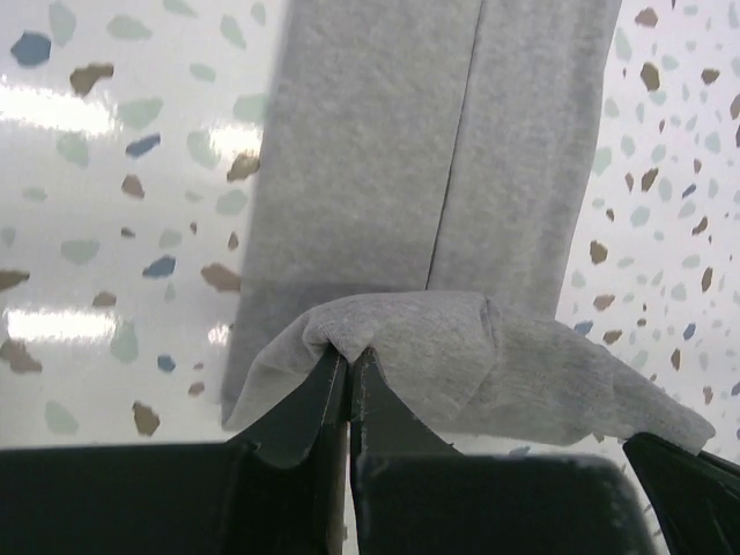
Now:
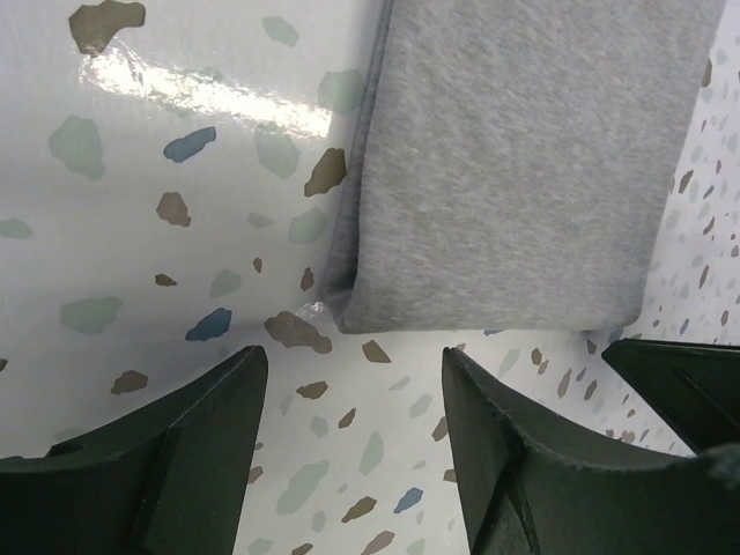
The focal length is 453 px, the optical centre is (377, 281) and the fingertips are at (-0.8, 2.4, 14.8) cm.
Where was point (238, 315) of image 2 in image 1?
[180, 262]
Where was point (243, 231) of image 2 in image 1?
[182, 203]
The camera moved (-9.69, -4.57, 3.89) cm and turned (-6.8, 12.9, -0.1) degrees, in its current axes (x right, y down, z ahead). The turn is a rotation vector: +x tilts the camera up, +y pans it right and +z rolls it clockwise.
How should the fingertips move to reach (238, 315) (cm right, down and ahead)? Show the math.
Match in image 1: (180, 262)
Lens distortion: small
Without the rotation = (180, 262) rotated by (6.8, -12.9, 0.1) degrees = (39, 200)
Parallax in x = 39 - 238 = -199 px
Pixels from centre = 39 - 377 = -338 px
Depth = (focal length * move right - pixels from centre * move ahead) / parallax = (453 * (-9.69) - (-338) * 3.89) / (-199) = (-4389.57 - (-1314.82)) / (-199) = -3074.75 / (-199) = 15.5 cm
Right of the camera = (x - centre x) * depth / focal length = (238 - 377) * 15.5 / 453 = -4.8 cm
Down from the camera = (y - centre y) * depth / focal length = (315 - 281) * 15.5 / 453 = 1.2 cm
From the fingertips = (right, down, depth) - fingertips = (-4.8, 1.2, 15.5) - (-0.8, 2.4, 14.8) = (-4.0, -1.2, 0.7) cm
Between the fingers? maybe
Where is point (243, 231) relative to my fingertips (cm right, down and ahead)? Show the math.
Match in image 1: (182, 203)
Lens distortion: small
Without the rotation = (182, 203) rotated by (6.8, -12.9, 0.1) degrees = (37, 130)
Parallax in x = 37 - 243 = -206 px
Pixels from centre = 37 - 377 = -340 px
Depth = (focal length * move right - pixels from centre * move ahead) / parallax = (453 * (-9.69) - (-340) * 3.89) / (-206) = (-4389.57 - (-1322.6)) / (-206) = -3066.97 / (-206) = 14.9 cm
Right of the camera = (x - centre x) * depth / focal length = (243 - 377) * 14.9 / 453 = -4.4 cm
Down from the camera = (y - centre y) * depth / focal length = (231 - 281) * 14.9 / 453 = -1.6 cm
From the fingertips = (right, down, depth) - fingertips = (-4.4, -1.6, 14.9) - (-0.8, 2.4, 14.8) = (-3.6, -4.0, 0.1) cm
Between the fingers? no
